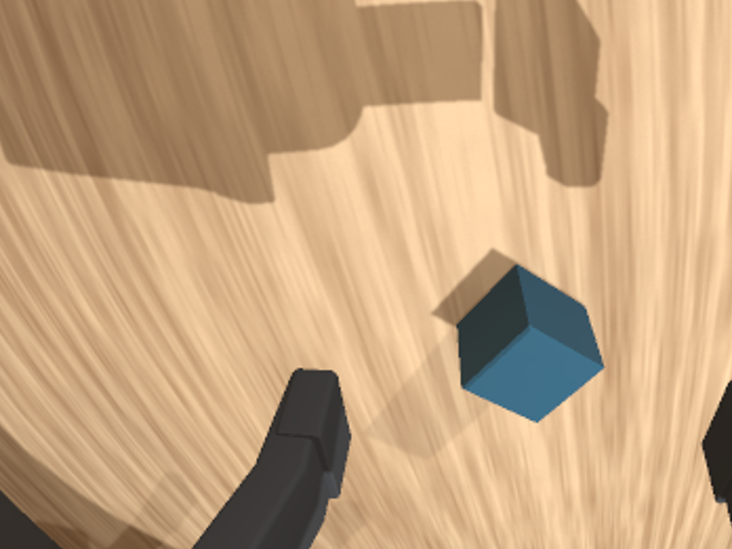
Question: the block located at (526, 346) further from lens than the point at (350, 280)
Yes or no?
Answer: no

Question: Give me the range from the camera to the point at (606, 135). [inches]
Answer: 7.5 in

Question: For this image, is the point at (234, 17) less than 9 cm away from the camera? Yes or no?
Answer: no

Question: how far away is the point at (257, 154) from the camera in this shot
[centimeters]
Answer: 20.6 cm

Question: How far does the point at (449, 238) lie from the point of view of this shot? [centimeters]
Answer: 22.0 cm

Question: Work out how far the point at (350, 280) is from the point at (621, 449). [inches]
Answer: 6.7 in

